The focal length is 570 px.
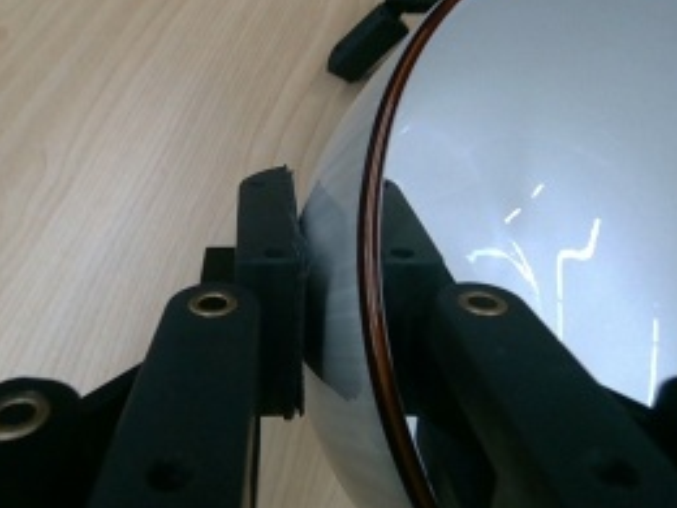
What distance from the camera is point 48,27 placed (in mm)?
293

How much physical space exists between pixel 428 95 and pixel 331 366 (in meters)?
0.089

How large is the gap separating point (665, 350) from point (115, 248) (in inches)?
8.41

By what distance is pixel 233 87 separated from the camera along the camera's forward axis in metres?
0.290

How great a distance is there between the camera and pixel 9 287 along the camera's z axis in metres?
0.237

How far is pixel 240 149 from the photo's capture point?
0.909 feet

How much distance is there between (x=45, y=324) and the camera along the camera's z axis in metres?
0.234

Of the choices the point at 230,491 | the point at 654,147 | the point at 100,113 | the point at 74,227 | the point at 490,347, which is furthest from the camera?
the point at 100,113

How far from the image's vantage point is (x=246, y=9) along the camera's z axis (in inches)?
12.24

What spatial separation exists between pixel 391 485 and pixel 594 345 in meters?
0.123

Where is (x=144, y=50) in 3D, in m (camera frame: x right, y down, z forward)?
(-0.105, -0.110, 0.293)

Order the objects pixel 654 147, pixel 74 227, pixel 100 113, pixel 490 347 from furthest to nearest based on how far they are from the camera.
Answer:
1. pixel 100 113
2. pixel 74 227
3. pixel 654 147
4. pixel 490 347

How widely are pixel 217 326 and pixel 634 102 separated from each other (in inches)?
6.09

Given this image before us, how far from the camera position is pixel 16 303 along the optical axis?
9.26 inches

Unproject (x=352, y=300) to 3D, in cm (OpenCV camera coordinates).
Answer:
(0.2, 0.7, 8.5)

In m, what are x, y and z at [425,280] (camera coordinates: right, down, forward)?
(0.013, 0.004, 0.086)

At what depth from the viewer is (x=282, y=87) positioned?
29.4 cm

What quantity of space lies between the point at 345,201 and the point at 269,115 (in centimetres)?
20.7

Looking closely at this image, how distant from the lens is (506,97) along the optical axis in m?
0.166

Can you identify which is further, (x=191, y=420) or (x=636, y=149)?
(x=636, y=149)

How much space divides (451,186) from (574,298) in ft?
0.177

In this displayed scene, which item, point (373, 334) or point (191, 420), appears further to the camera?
point (373, 334)
